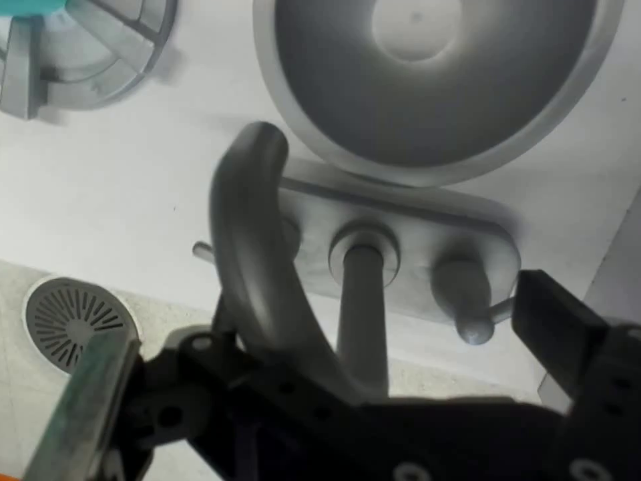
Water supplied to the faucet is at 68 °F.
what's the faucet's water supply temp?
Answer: 68 °F
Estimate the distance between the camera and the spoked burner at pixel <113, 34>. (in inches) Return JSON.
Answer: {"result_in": 10.1}
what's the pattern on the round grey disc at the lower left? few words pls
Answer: dark radial slots
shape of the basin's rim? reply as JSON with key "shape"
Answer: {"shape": "round"}
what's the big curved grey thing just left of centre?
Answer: It's the spout of a faucet.
